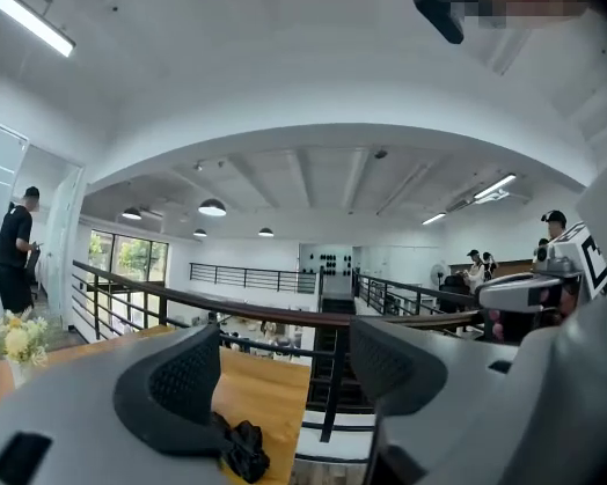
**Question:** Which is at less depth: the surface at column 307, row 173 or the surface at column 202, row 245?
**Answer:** surface at column 307, row 173

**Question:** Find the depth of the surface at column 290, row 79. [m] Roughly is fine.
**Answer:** 1.1

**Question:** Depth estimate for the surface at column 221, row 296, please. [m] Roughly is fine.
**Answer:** 7.0

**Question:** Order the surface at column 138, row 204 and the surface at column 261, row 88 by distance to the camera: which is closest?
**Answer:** surface at column 261, row 88

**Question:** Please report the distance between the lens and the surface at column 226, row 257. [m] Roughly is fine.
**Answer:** 7.3

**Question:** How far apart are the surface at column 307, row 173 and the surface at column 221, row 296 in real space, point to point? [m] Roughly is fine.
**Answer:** 6.2

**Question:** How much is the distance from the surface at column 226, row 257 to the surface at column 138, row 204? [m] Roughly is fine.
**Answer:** 4.2

